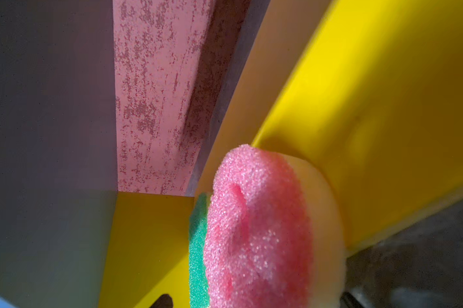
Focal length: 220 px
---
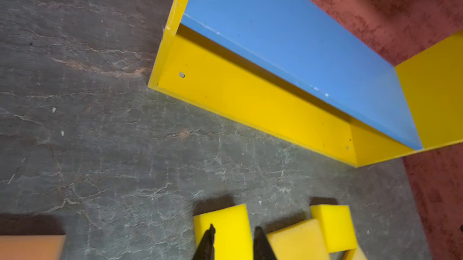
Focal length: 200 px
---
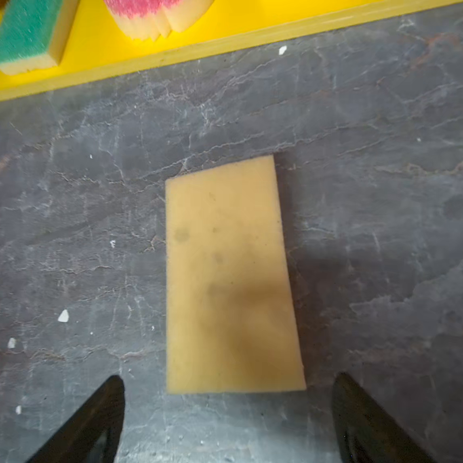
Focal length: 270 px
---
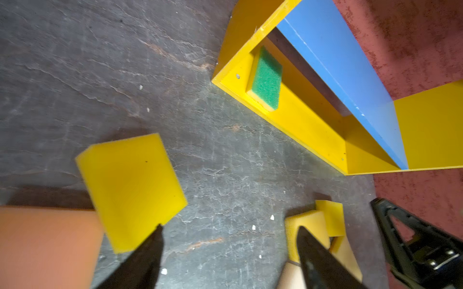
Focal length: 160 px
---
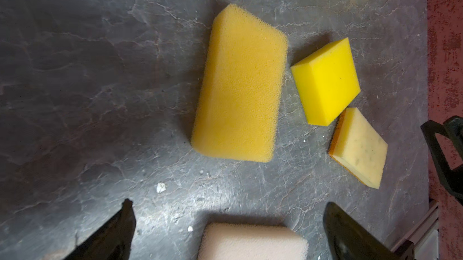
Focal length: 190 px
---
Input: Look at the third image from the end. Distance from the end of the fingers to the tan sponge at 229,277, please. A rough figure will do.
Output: 2 inches
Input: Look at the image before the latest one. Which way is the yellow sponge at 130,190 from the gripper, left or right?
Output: left
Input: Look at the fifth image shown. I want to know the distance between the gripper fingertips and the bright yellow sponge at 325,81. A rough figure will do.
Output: 7 inches
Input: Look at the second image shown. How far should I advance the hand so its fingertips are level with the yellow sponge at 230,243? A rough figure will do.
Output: 4 inches
